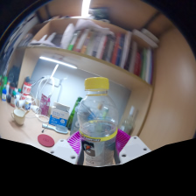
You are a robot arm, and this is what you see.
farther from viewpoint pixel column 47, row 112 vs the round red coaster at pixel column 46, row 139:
Pixel column 47, row 112.
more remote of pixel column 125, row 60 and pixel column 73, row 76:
Pixel column 73, row 76.
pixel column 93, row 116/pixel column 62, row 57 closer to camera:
Pixel column 93, row 116.
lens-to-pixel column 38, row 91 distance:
0.56 meters.
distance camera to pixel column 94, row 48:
0.40 meters.
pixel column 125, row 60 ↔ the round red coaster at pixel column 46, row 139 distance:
0.59 meters.
